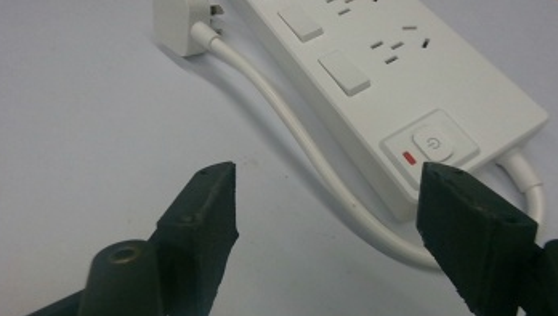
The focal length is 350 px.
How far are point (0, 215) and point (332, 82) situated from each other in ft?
0.606

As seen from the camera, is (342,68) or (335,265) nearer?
(335,265)

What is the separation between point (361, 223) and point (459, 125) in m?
0.065

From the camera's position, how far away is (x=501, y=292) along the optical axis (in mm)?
70

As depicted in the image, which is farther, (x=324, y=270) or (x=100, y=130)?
(x=100, y=130)

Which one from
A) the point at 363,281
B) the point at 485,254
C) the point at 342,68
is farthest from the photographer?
the point at 342,68

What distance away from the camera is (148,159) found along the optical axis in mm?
195

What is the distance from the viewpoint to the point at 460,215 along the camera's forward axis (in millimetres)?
78

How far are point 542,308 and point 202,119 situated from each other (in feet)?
0.584

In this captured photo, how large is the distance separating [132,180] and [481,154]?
174 mm

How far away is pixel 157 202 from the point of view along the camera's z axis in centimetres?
18.1

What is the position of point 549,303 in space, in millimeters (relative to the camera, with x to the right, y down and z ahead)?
(48, 26, 58)

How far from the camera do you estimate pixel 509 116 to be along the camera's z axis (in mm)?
162

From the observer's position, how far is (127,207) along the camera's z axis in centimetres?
18.2

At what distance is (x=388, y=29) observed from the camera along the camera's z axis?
0.641ft

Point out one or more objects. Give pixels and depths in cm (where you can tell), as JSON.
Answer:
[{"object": "power button", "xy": [432, 145], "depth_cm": 15.5}, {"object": "power strip", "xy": [404, 77], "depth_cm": 17.7}, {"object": "plug", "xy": [180, 18], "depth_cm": 20.7}, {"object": "white cord", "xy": [313, 154]}]

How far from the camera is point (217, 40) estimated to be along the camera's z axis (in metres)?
0.200

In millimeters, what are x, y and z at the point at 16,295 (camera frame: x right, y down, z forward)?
(-121, 64, 165)
